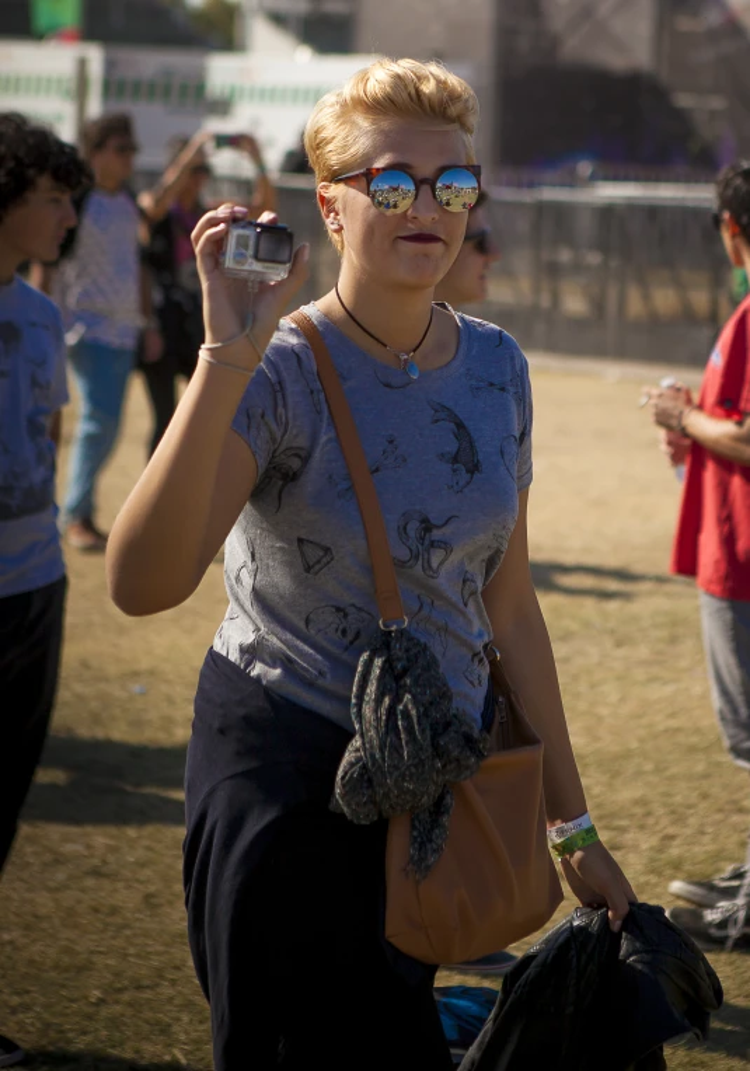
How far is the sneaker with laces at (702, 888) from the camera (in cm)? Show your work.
Opposite edges: (668, 892), (745, 874)
Actual size ≈ 22.1 cm
Size in pixels = √((745 − 668)² + (892 − 874)²) = 79 px
Focal length ≈ 1560 px
Distance = focal length × actual size ÷ size in pixels = 1560 × 22.1 ÷ 79 = 436.4 cm
